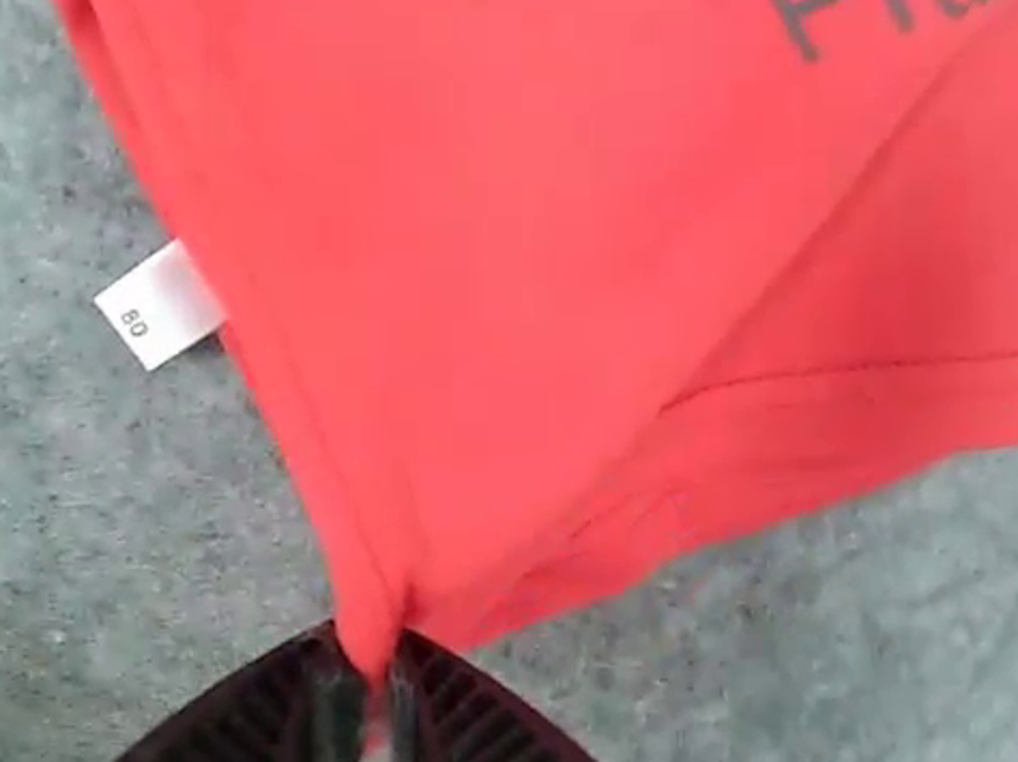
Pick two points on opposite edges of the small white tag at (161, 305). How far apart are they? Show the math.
Physical size ≈ 1.6 cm
Opposite edges: (133, 267), (192, 347)
Size in the image = √((192 - 133)² + (347 - 267)²) = 99 px
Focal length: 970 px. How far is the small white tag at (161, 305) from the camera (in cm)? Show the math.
Distance from the camera = focal length · physical size / size in the image = 970 · 1.6 / 99 = 15.7 cm
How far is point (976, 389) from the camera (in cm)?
17.4
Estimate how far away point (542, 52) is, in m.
0.143
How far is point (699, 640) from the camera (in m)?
0.212
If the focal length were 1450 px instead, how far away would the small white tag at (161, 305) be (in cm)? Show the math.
Distance from the camera = focal length · physical size / size in the image = 1450 · 1.6 / 99 = 23.4 cm
